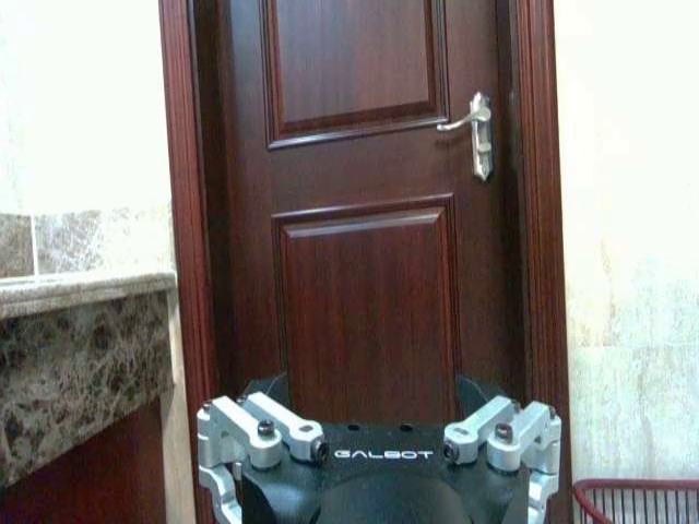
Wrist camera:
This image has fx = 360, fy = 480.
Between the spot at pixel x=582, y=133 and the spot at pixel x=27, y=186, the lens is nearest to the spot at pixel x=582, y=133.
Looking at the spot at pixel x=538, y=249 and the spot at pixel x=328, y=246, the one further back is the spot at pixel x=328, y=246.
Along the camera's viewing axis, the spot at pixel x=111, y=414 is 0.664 meters out.
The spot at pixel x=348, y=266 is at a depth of 0.894 meters.
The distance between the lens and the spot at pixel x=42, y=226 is 0.872 meters.
